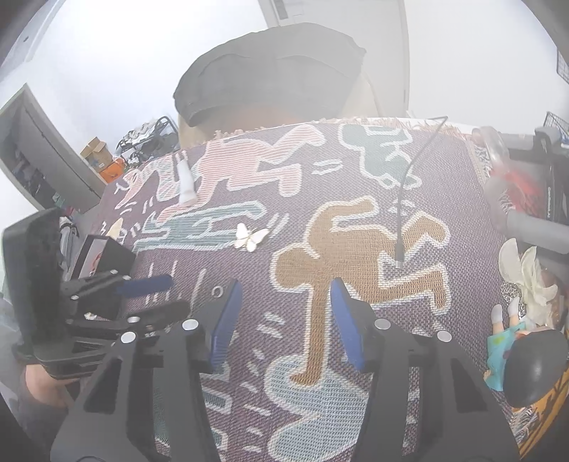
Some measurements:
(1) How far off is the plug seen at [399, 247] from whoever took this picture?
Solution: The plug seen at [399, 247] lies at roughly 191 millimetres from the camera.
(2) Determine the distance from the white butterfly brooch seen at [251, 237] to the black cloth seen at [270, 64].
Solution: Straight-line distance, the white butterfly brooch seen at [251, 237] to the black cloth seen at [270, 64]: 424 millimetres.
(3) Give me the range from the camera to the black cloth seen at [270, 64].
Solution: The distance from the camera to the black cloth seen at [270, 64] is 403 millimetres.
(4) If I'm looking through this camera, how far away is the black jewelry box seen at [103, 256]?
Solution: Seen from the camera, the black jewelry box seen at [103, 256] lies at a depth of 227 millimetres.
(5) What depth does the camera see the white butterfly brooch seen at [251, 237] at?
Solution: The distance from the camera to the white butterfly brooch seen at [251, 237] is 239 millimetres.
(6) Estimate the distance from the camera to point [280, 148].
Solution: The camera's distance to point [280, 148] comes out to 307 millimetres.
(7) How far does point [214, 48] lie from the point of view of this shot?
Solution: The camera depth at point [214, 48] is 428 millimetres.
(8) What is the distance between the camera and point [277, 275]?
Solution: Measured from the camera, point [277, 275] is 213 millimetres away.
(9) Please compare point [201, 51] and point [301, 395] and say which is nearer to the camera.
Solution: Between point [201, 51] and point [301, 395], the lens is nearest to point [301, 395].
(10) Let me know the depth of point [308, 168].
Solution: The camera is separated from point [308, 168] by 282 millimetres.
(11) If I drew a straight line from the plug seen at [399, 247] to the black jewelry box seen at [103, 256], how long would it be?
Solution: Taking depth into account, the plug seen at [399, 247] and the black jewelry box seen at [103, 256] are 368 millimetres apart.
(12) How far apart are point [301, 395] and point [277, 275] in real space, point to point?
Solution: Straight-line distance, point [301, 395] to point [277, 275]: 119 millimetres.
